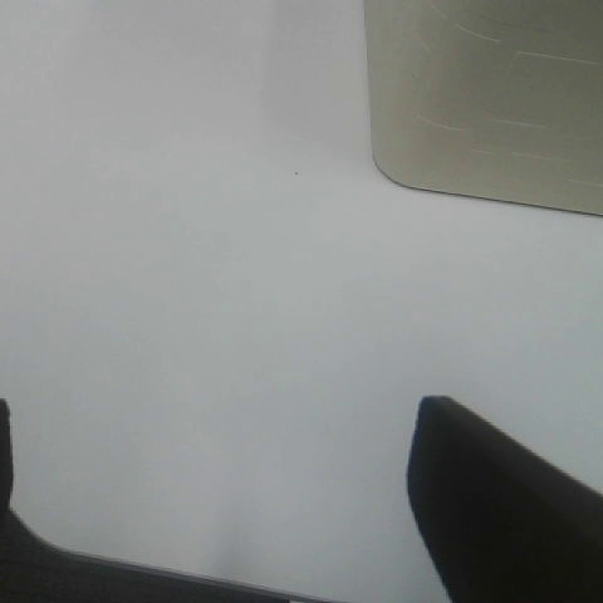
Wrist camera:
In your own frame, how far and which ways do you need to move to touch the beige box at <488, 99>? 16.0 cm right, then 4.0 cm up, then 26.2 cm forward.
